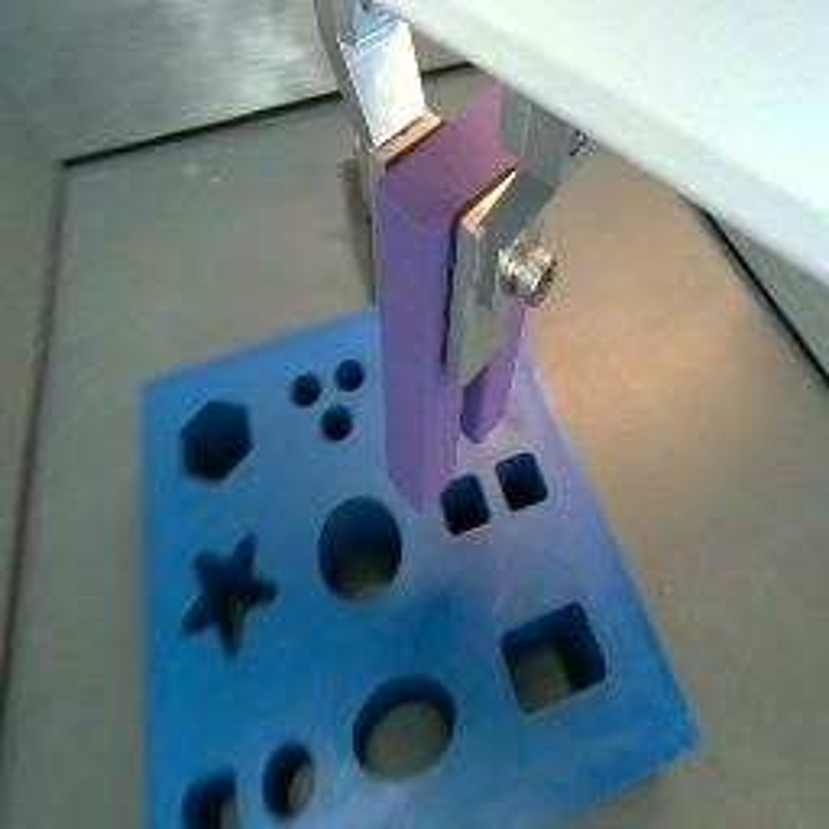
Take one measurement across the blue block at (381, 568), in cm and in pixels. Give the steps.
Physical span ≈ 23.4 cm
Edges: (148, 571), (624, 566)
Apparent span = √((624 - 148)² + (571 - 566)²) = 476 px
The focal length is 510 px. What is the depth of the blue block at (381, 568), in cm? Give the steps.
Depth = focal length × physical span / apparent span = 510 × 23.4 / 476 = 25.1 cm
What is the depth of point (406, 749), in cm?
25.4
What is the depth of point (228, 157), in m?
0.472
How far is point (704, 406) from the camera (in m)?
0.343
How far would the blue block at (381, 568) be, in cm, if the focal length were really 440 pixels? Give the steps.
Depth = focal length × physical span / apparent span = 440 × 23.4 / 476 = 21.6 cm
